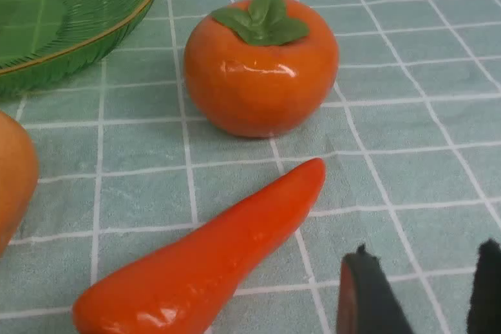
The persimmon is roughly 8.4cm across.
The estimated depth of the pepper from the camera is 23.1cm.
The distance separating the persimmon @ (260, 71) and the pepper @ (198, 266) is roughly 10.6cm.
The camera's distance to the persimmon comes out to 28.6cm.
